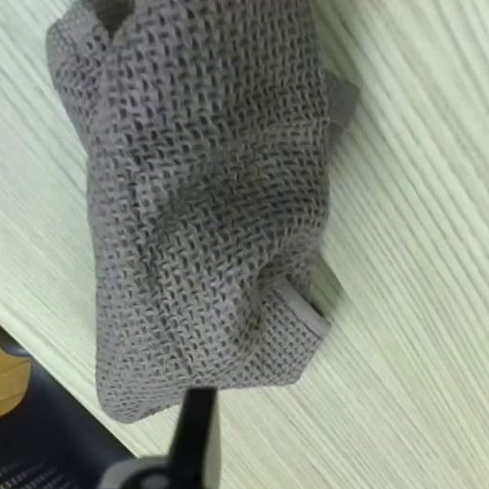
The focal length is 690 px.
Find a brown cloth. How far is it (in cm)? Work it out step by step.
Pixel: (211, 209)
Opposite edges: (88, 214), (328, 177)
Span in pixels = √((328 − 88)² + (214 − 177)²) = 243 px
Physical span ≈ 8.8 cm
Depth = focal length × physical span / span in pixels = 690 × 8.8 / 243 = 25.0 cm
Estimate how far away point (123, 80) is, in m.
0.208
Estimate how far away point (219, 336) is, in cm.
25.4
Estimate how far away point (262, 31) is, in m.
0.215
